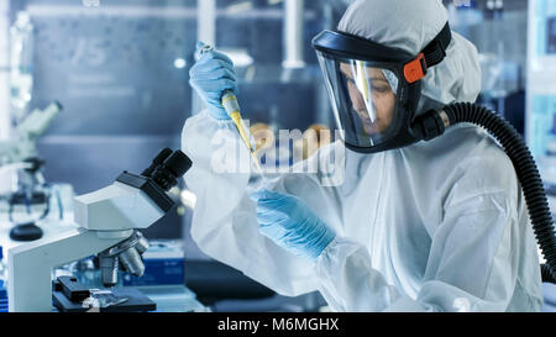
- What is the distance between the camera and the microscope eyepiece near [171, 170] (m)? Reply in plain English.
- Around 1.6 m.
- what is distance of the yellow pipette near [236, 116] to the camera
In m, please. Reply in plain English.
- The camera is 1.9 m from the yellow pipette near [236, 116].
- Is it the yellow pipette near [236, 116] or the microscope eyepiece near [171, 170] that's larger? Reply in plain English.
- It's the yellow pipette.
